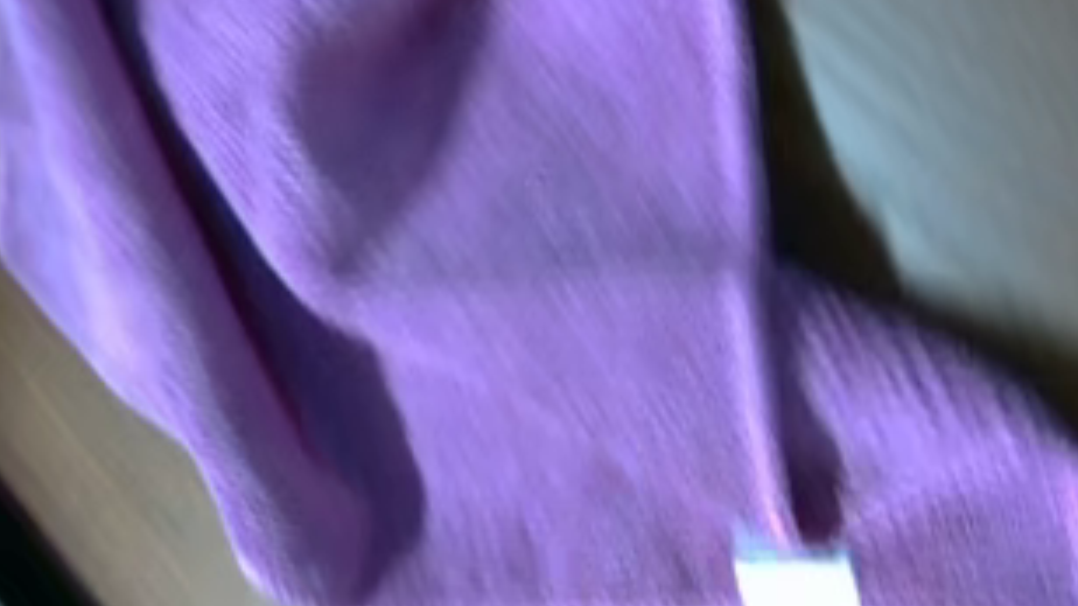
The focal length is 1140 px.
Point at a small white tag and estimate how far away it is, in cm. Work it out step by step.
Position in the image: (799, 590)
Edge pixels: (736, 577), (855, 577)
Apparent span = 855 - 736 = 119 px
Actual span ≈ 2.0 cm
Distance from the camera = focal length × actual span / apparent span = 1140 × 2.0 / 119 = 19.2 cm
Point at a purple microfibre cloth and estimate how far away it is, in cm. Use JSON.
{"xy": [379, 187], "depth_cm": 19.5}
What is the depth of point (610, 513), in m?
0.208
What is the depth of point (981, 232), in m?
0.163
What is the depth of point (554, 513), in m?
0.217
